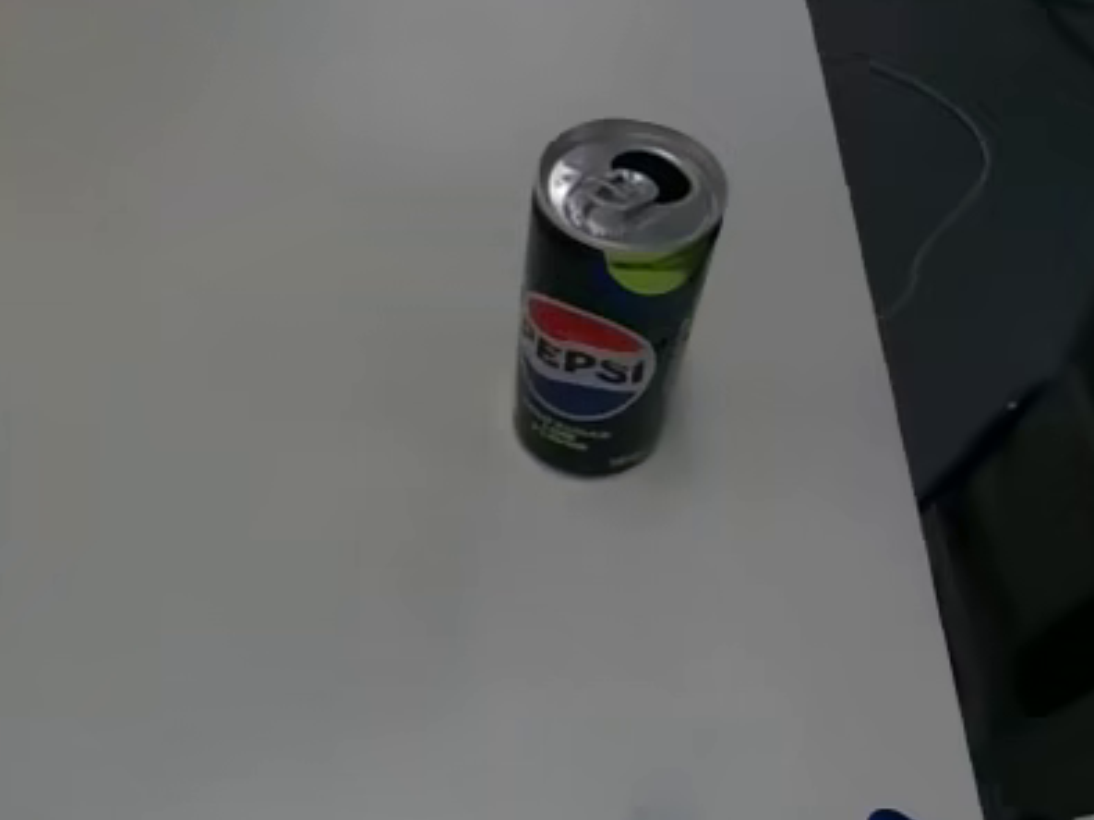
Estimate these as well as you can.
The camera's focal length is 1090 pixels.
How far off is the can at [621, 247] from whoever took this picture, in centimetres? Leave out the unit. 28.0
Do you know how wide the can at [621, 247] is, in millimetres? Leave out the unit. 48
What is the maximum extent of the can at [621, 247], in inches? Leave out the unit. 4.3
